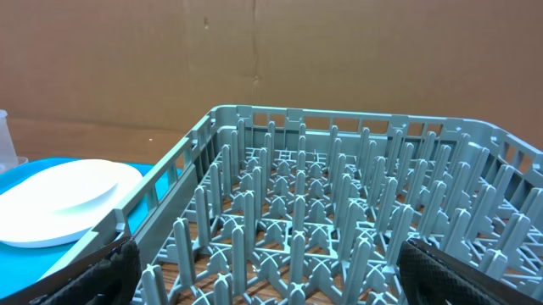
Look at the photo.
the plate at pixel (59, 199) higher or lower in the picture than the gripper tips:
higher
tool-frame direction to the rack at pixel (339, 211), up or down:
down
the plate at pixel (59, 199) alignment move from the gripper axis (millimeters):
left: 254, down: 119
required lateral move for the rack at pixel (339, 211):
right
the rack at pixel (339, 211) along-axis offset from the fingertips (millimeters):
217
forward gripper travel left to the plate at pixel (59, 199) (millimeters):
202
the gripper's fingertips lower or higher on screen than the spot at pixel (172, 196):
lower
